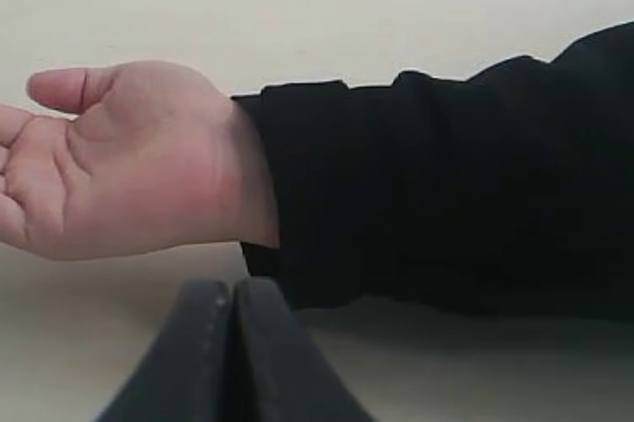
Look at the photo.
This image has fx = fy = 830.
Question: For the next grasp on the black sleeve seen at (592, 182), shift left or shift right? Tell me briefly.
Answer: Should be right.

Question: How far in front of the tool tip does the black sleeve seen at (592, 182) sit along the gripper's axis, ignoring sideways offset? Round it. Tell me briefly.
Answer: Around 6 in to go.

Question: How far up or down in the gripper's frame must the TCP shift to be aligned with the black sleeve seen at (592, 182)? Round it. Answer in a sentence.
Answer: Move 2 in down.

